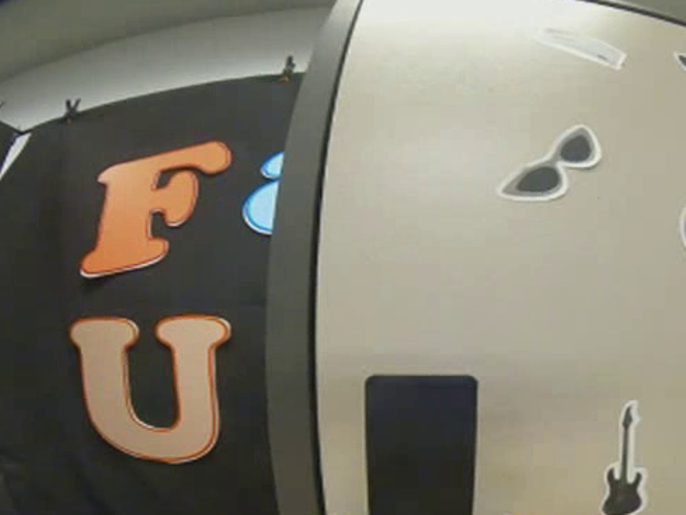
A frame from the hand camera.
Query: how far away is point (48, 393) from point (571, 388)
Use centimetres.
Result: 91.8 cm
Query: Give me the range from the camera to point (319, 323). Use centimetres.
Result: 16.9 cm
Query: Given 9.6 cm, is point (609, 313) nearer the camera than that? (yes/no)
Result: no
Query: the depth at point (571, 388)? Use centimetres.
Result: 14.6 cm
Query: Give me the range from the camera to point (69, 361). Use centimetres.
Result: 75.0 cm
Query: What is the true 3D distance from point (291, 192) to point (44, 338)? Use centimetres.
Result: 83.5 cm
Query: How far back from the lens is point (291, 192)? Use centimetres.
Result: 18.8 cm
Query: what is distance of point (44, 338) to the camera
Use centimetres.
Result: 75.0 cm
